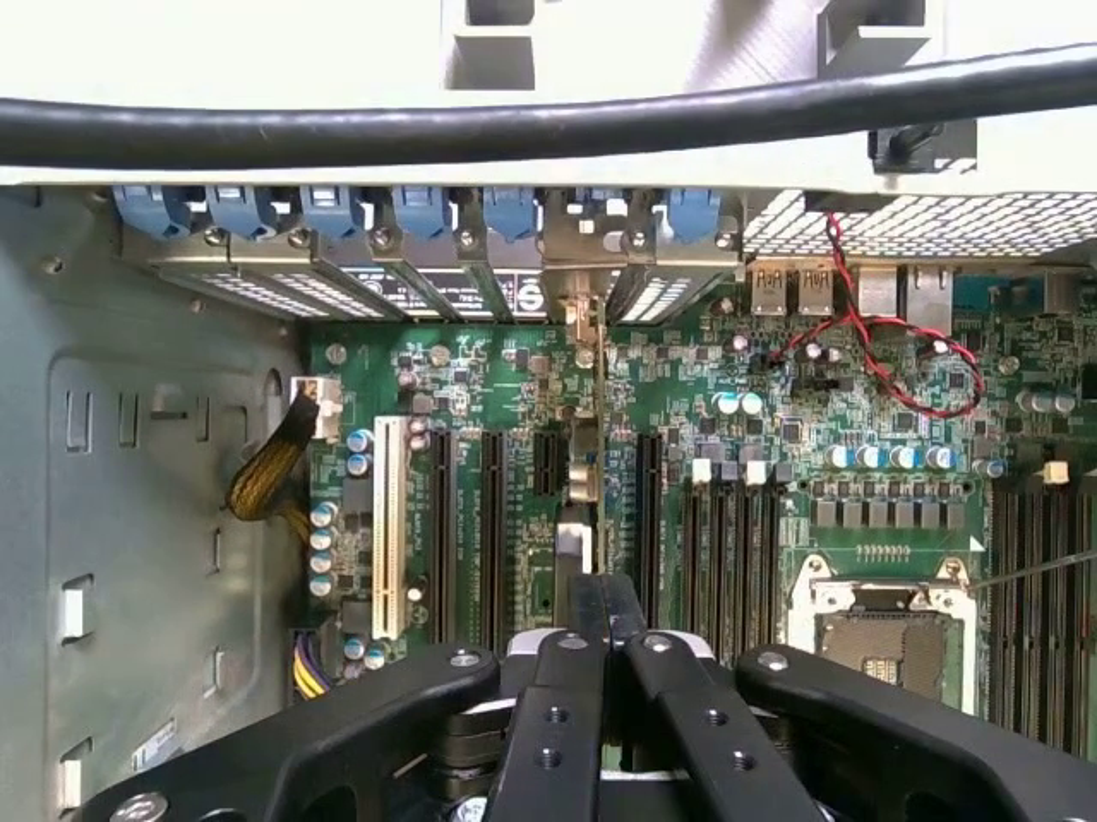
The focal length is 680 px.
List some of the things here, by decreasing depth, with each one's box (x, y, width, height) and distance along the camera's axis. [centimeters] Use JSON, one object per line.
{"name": "black RAM slot", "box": [480, 432, 29, 220], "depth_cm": 26.6}
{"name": "black RAM slot", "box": [728, 481, 26, 180], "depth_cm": 26.5}
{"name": "black RAM slot", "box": [708, 488, 24, 173], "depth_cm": 26.5}
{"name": "black RAM slot", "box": [754, 483, 28, 161], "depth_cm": 26.5}
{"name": "black RAM slot", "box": [429, 432, 29, 210], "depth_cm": 26.5}
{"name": "black RAM slot", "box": [634, 435, 28, 193], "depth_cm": 26.5}
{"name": "green motherboard", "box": [309, 286, 788, 469], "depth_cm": 26.3}
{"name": "black RAM slot", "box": [680, 485, 23, 149], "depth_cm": 26.1}
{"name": "white PCI slot", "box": [372, 416, 36, 223], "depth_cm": 25.8}
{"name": "blue plastic clip", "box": [482, 188, 55, 55], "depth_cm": 14.9}
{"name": "blue plastic clip", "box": [300, 185, 65, 55], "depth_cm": 14.8}
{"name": "blue plastic clip", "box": [667, 188, 53, 55], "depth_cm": 14.8}
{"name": "blue plastic clip", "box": [393, 187, 56, 51], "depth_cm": 14.8}
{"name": "blue plastic clip", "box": [206, 185, 72, 55], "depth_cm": 14.7}
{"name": "blue plastic clip", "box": [113, 185, 79, 53], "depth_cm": 14.6}

